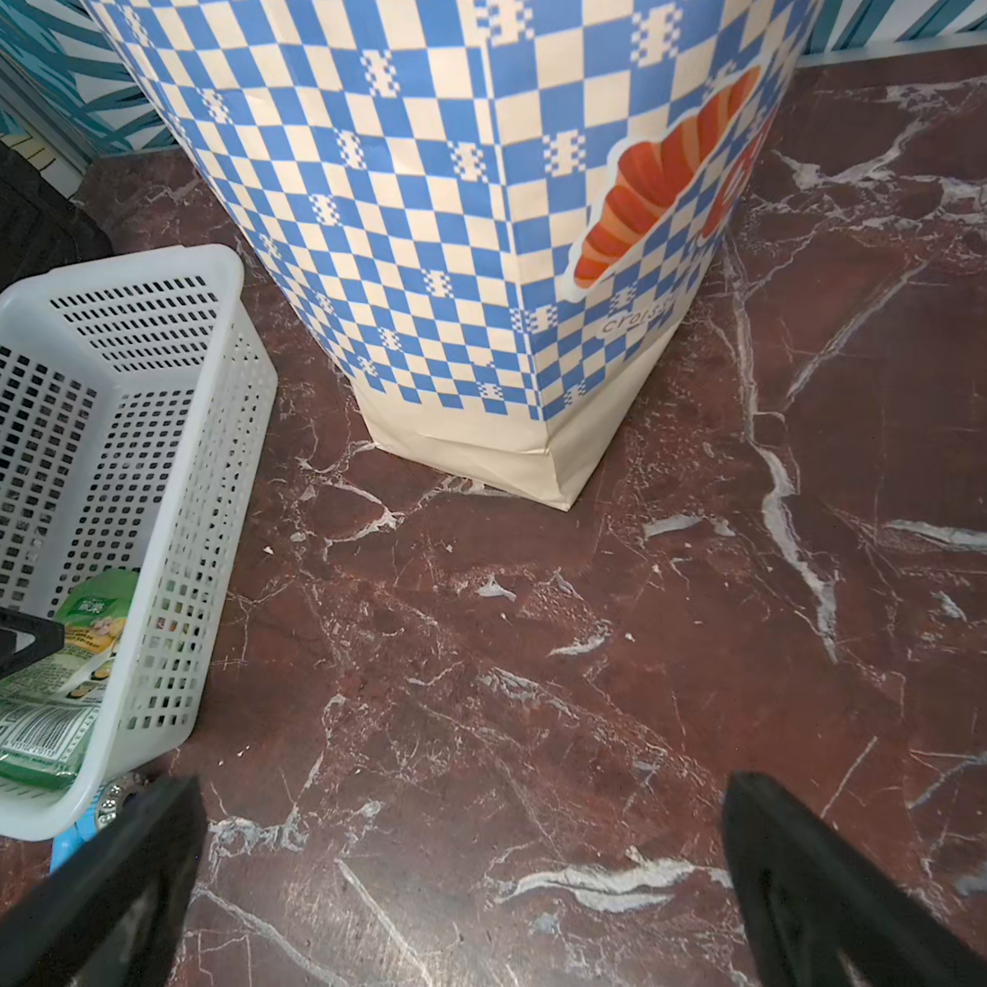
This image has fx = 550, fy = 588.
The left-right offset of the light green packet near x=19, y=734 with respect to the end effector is 26.5 cm left.
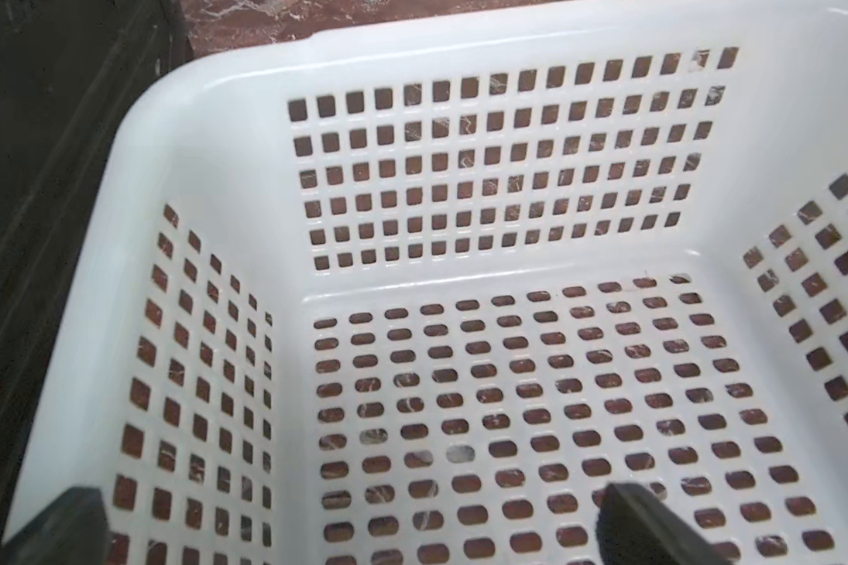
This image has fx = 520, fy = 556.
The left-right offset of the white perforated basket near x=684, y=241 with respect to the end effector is 15.1 cm right.
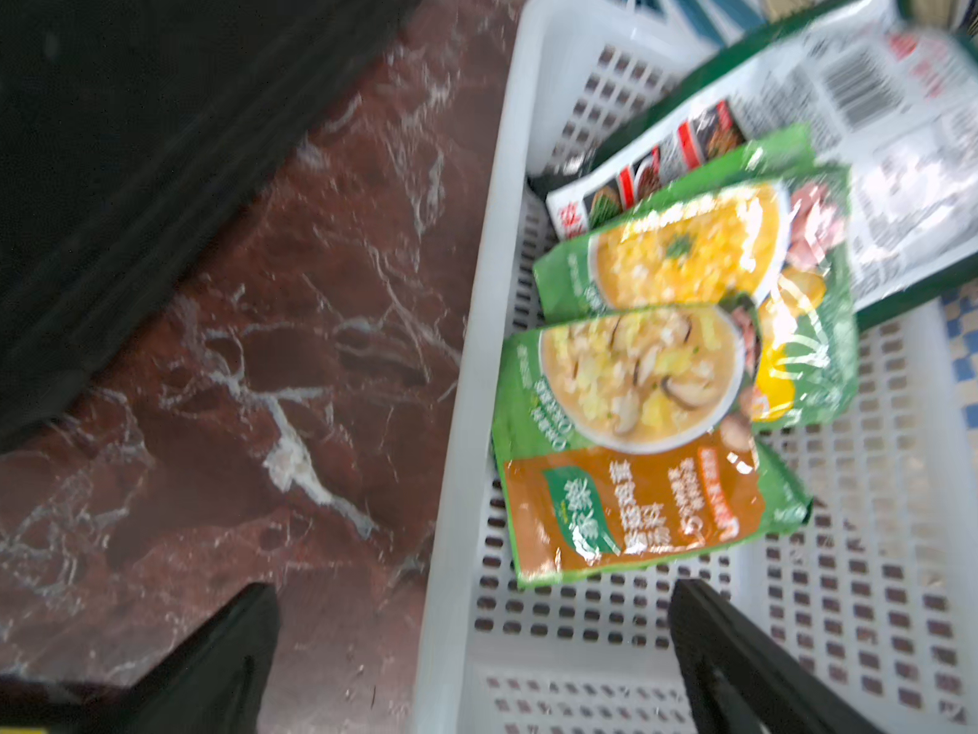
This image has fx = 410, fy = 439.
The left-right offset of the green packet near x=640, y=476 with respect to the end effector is 8.6 cm right.
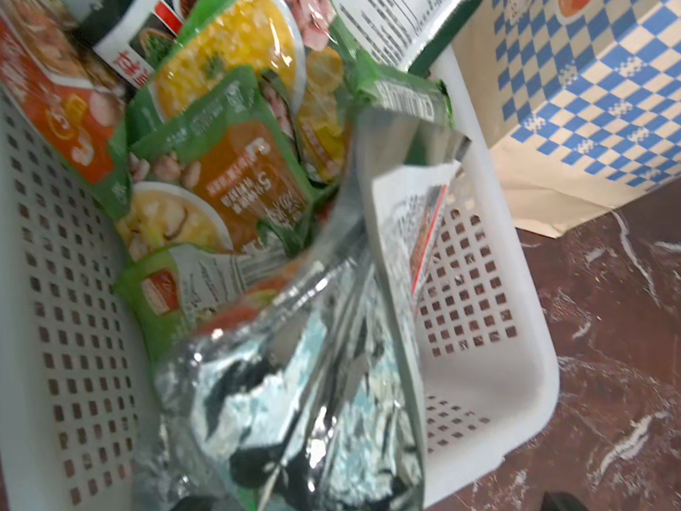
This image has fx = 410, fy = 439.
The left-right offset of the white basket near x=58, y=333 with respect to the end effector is 14.0 cm left.
